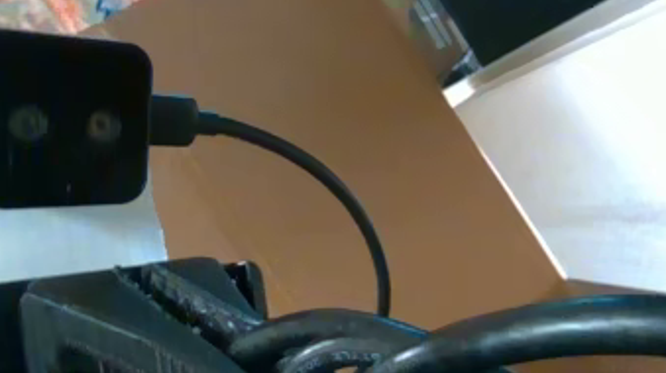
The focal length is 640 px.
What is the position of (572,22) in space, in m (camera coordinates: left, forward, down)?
(-0.289, 0.782, -0.197)

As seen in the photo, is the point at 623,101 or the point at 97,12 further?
the point at 97,12

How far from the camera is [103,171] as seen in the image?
0.171 m

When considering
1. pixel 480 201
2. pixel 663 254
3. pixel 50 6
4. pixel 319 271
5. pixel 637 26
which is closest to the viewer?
pixel 637 26

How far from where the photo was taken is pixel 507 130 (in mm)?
996

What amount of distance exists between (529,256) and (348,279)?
326mm

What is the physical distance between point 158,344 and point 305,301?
906 millimetres

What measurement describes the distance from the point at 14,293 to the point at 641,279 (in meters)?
0.917

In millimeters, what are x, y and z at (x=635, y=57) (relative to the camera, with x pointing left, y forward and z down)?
(-317, 676, -134)

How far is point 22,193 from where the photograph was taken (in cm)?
15.9

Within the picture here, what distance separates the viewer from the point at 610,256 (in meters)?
0.939

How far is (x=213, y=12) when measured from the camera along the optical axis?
102.6 cm

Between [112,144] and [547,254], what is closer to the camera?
[112,144]

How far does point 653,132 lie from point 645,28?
0.126 meters

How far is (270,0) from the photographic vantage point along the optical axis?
3.439ft

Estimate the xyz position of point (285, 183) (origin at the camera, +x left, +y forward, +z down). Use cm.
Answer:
(7.5, 102.7, -0.3)

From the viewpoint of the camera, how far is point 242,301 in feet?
0.521

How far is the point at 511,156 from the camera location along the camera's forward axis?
3.371 ft

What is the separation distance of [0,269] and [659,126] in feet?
2.304

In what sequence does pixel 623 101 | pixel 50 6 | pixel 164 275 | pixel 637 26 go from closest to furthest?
pixel 164 275 < pixel 637 26 < pixel 623 101 < pixel 50 6

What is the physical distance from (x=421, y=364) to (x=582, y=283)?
1.059 metres

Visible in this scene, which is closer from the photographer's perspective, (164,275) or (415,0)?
(164,275)

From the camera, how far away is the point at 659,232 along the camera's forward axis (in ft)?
2.639
